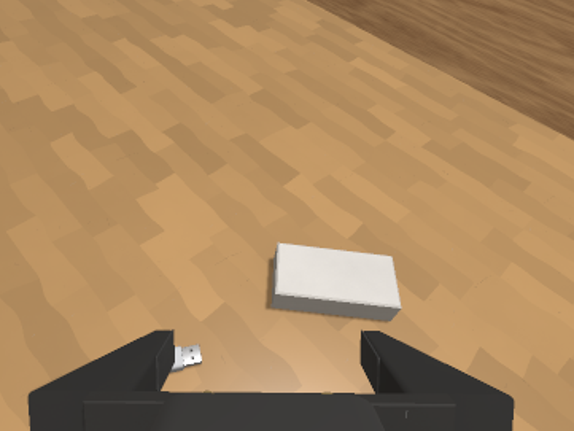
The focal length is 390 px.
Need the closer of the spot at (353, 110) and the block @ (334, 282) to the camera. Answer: block @ (334, 282)
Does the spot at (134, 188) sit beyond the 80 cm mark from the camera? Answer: no
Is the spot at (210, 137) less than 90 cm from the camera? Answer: yes
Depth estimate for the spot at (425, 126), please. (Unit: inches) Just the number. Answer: 18.8
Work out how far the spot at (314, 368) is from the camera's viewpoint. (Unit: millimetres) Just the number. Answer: 269
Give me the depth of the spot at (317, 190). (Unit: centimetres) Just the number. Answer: 38.0
